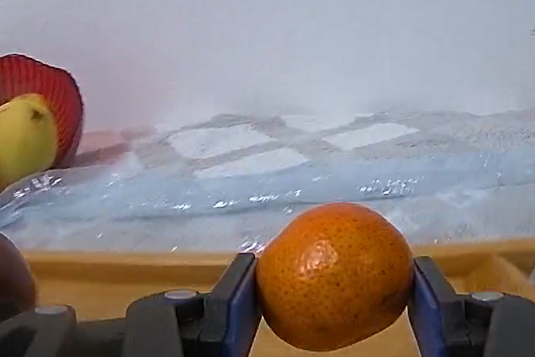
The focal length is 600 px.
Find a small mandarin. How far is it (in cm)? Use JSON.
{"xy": [335, 275], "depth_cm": 12.1}
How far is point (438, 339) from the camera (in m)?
0.099
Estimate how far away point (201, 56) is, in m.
0.684
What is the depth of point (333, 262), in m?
0.122
